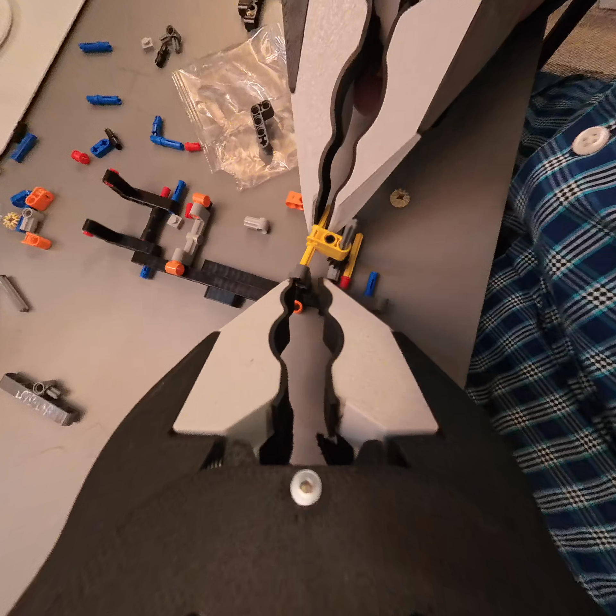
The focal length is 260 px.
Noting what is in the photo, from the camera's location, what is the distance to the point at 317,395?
0.16 metres

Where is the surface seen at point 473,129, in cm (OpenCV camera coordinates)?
(11.5, -12.4, 17.9)

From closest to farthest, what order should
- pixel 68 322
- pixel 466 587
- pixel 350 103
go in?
pixel 466 587
pixel 350 103
pixel 68 322

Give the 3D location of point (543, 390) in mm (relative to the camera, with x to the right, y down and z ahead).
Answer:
(136, 48, 149)

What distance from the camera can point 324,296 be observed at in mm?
119

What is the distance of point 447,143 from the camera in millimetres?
179

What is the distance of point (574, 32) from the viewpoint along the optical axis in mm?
962

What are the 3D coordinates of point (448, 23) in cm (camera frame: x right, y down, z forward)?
(5.0, -10.2, 9.3)

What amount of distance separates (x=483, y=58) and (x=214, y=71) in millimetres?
187

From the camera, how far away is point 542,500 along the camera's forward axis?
140mm

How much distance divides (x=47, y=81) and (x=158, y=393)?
292 mm

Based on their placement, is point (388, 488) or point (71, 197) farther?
point (71, 197)

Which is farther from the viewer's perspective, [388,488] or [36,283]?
[36,283]

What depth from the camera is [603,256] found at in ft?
0.34

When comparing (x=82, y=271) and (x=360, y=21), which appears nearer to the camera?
(x=360, y=21)

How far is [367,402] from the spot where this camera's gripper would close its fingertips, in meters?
0.09

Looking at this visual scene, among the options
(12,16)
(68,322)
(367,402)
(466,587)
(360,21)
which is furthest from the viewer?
(12,16)

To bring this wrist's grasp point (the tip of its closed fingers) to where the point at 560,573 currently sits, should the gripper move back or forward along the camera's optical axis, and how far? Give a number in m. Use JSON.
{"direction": "back", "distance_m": 0.109}

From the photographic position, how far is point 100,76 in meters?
0.20

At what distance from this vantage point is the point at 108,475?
0.05m

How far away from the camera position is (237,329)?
0.10 metres

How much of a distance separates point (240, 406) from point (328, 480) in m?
0.03

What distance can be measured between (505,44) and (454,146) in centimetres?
9.0

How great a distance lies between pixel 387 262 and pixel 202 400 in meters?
0.14

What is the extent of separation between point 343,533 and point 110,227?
8.78 inches

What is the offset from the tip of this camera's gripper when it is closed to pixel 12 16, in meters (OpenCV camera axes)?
(-0.239, -0.221, 0.058)

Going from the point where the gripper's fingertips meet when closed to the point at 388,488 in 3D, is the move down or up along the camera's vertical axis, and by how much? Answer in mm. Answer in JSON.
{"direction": "down", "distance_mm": 50}
